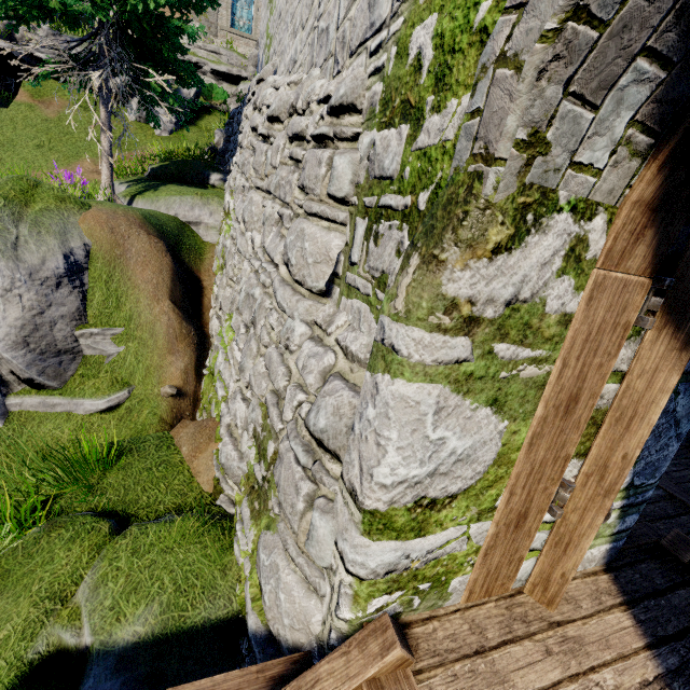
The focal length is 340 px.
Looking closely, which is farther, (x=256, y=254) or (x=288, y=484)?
(x=256, y=254)

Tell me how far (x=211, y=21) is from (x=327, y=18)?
2559cm

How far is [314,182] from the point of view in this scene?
304 centimetres

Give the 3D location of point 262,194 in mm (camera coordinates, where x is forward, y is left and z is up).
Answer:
(5086, 1216, 2217)

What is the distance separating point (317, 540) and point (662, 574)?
2791 millimetres

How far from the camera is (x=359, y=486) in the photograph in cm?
179

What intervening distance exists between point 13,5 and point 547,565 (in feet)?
39.5

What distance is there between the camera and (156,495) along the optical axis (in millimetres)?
4062

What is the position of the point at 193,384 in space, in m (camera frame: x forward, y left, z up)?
(5.77, 2.53, -0.66)

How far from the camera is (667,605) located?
246 centimetres

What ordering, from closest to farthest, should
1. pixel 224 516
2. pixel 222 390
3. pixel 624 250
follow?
pixel 624 250 → pixel 224 516 → pixel 222 390

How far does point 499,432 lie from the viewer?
1735 millimetres

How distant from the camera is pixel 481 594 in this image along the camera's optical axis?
2.25 m

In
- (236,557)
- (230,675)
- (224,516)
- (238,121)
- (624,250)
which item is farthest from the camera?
(238,121)

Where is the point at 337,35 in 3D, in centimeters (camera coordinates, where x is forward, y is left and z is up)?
(335, 7, 301)

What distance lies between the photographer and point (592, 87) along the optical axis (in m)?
1.14

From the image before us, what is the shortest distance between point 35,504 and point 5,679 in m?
1.78

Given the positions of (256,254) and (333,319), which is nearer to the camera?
(333,319)

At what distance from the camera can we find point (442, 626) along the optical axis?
2.06 m

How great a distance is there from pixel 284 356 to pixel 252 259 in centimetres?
217

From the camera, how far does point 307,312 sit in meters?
3.12

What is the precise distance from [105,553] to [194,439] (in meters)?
1.58

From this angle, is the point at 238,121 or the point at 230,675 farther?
the point at 238,121
